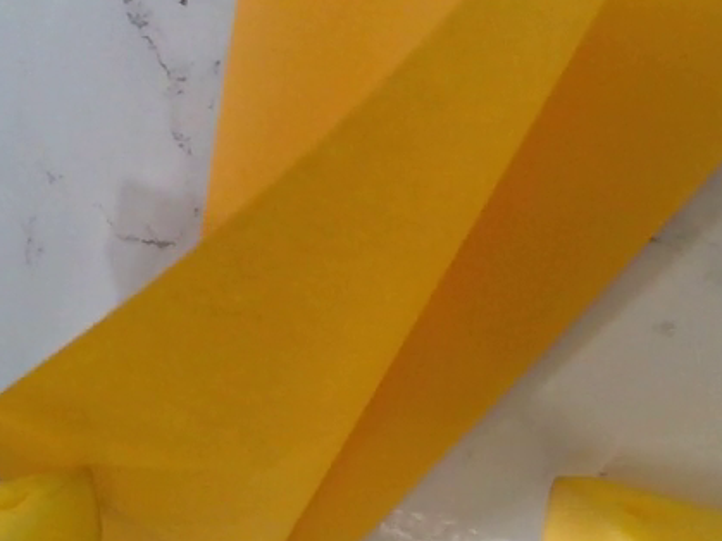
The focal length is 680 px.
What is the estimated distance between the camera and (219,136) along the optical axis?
12.4cm

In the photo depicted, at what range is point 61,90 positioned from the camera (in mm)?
155

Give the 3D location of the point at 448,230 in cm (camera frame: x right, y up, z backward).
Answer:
(1.0, 0.5, -8.1)

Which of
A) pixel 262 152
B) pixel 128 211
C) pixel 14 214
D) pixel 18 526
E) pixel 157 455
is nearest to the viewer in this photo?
pixel 18 526

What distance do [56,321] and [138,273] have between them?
0.036 m

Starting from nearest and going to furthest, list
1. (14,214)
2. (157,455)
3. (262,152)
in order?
(157,455), (262,152), (14,214)

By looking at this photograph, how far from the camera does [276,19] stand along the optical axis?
0.370ft

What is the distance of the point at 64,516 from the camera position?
81 millimetres

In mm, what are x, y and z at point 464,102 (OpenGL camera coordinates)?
(11, 19, -75)

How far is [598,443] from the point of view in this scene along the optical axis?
93 millimetres

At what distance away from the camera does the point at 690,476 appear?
0.087m

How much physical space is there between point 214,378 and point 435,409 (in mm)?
33

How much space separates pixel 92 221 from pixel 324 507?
0.085 m

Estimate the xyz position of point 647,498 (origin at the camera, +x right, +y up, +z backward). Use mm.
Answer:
(34, -28, -85)

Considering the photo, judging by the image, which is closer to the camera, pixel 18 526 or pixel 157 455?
pixel 18 526

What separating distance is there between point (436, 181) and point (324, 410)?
0.117 ft

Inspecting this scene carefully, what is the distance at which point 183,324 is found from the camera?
8.9cm

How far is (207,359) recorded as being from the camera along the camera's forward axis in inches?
3.54

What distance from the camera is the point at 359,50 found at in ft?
0.345

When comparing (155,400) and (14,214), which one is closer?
(155,400)

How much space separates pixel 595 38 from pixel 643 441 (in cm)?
5.1

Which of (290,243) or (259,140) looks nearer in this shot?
(290,243)

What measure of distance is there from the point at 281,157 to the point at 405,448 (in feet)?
0.170
